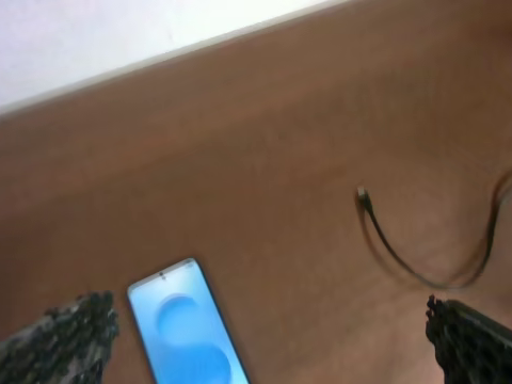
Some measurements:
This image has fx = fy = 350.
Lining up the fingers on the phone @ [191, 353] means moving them 8.1 centimeters to the left and 20.2 centimeters down.
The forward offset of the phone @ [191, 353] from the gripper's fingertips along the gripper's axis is 15.0 centimeters.
